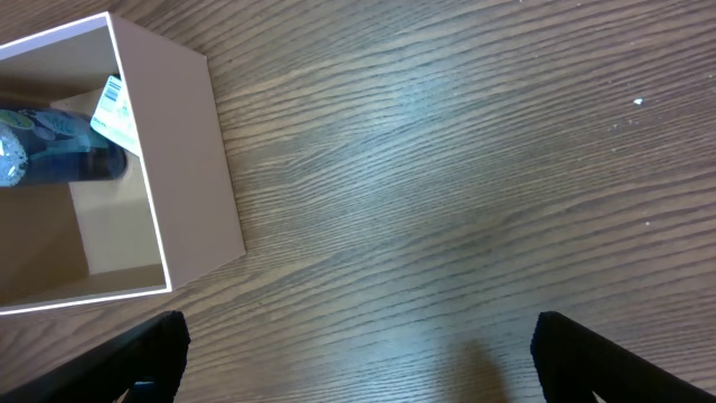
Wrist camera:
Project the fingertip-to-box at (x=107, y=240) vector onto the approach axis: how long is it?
Around 245 mm.

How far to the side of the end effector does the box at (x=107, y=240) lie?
255 mm left.

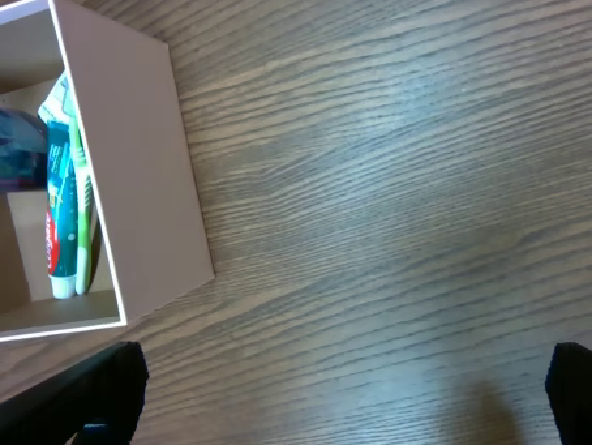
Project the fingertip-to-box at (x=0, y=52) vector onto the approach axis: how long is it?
Around 225 mm.

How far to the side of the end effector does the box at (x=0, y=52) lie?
229 mm left.

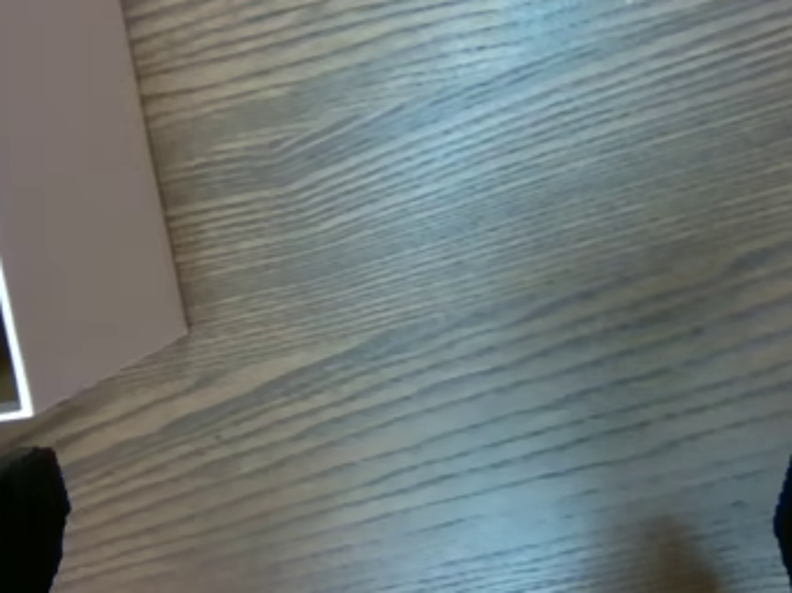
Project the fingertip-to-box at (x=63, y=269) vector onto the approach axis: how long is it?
Around 156 mm.

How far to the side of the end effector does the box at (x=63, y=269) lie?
121 mm left.

